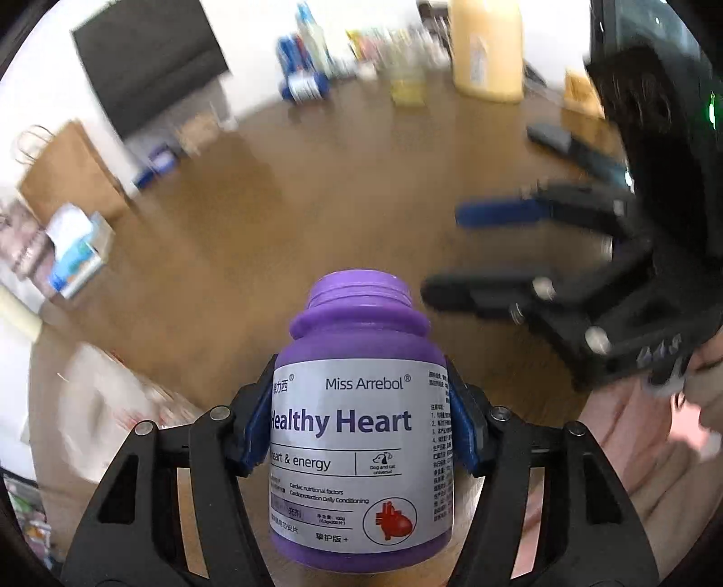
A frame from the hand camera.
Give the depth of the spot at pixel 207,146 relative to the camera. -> The camera sees the spot at pixel 207,146 at a depth of 47.3 centimetres.
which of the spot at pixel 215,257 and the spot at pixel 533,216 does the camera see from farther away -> Of the pair the spot at pixel 215,257 and the spot at pixel 533,216, the one farther out is the spot at pixel 215,257.
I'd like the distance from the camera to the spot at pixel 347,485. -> From the lens, the spot at pixel 347,485 is about 6.2 centimetres away.
